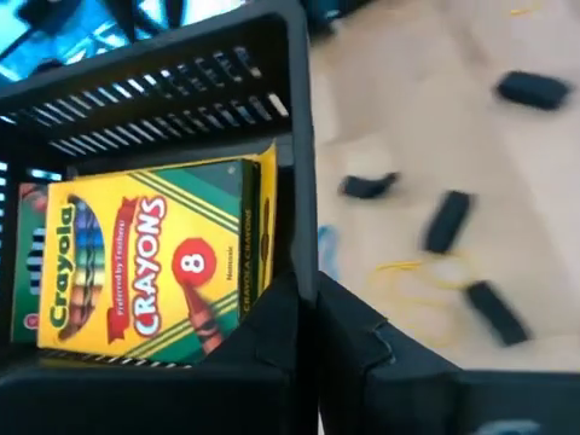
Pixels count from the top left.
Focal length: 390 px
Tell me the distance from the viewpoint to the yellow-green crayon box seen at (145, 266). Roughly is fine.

It's about 15 cm away.

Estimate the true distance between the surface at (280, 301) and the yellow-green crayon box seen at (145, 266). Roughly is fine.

About 8 cm.

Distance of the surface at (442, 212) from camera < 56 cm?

yes

